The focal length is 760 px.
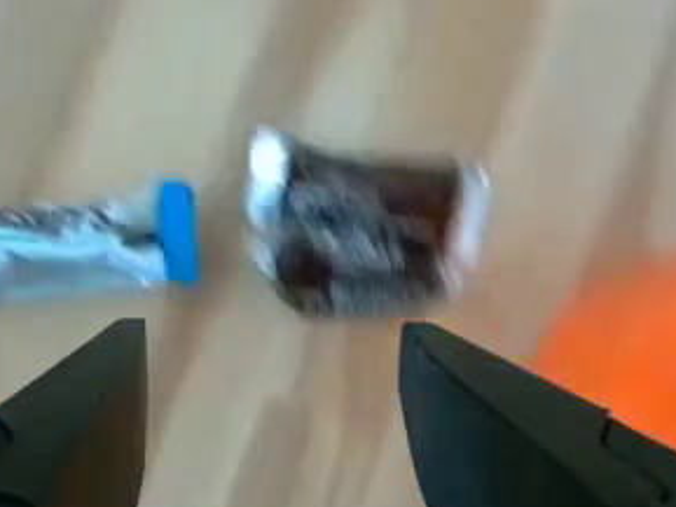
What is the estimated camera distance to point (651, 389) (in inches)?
7.30

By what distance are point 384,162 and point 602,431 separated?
0.186 meters

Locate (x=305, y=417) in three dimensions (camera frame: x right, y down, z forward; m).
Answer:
(-0.012, 0.055, 0.259)

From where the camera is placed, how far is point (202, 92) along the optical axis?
24.8 cm

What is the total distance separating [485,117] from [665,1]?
76 millimetres

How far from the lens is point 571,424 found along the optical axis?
80 millimetres

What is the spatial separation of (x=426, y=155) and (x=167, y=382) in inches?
4.57

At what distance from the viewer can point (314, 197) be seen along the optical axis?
0.246 metres

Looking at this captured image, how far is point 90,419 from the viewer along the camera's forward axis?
72mm

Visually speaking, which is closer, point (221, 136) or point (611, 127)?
point (221, 136)

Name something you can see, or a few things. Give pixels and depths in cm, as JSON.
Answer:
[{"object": "brown candy", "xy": [366, 230], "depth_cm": 24.9}]

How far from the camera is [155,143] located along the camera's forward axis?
0.246 m

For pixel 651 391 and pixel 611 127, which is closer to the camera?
pixel 651 391

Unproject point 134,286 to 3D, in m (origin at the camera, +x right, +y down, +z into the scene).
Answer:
(-0.068, 0.011, 0.245)

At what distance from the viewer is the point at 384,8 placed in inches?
10.24

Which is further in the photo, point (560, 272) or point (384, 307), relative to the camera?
point (560, 272)

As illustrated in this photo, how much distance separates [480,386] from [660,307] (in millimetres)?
138

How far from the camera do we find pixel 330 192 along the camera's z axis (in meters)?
0.248
